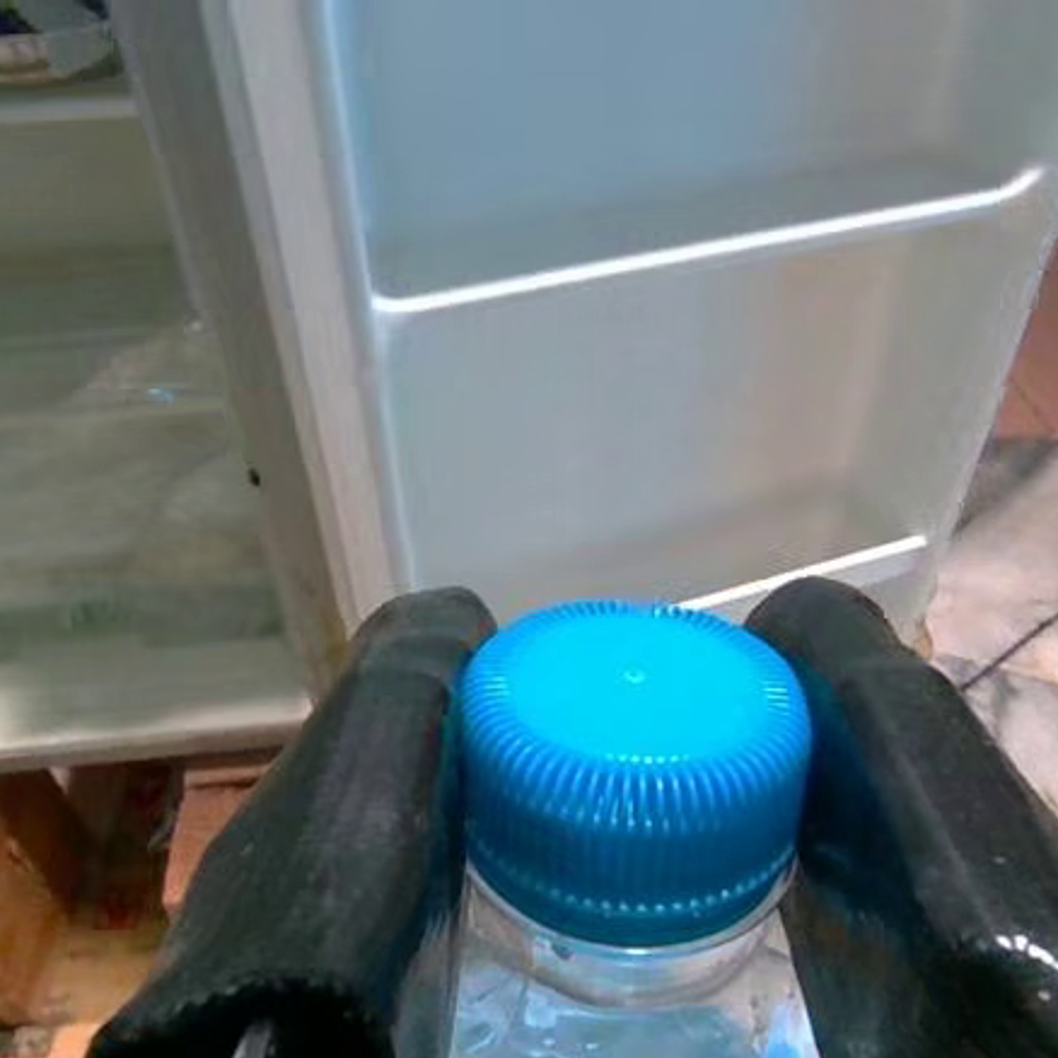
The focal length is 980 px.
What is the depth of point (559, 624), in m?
0.087
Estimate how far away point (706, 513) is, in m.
0.607
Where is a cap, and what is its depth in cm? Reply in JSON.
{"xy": [634, 752], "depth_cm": 7.0}
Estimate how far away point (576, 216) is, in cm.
43.2
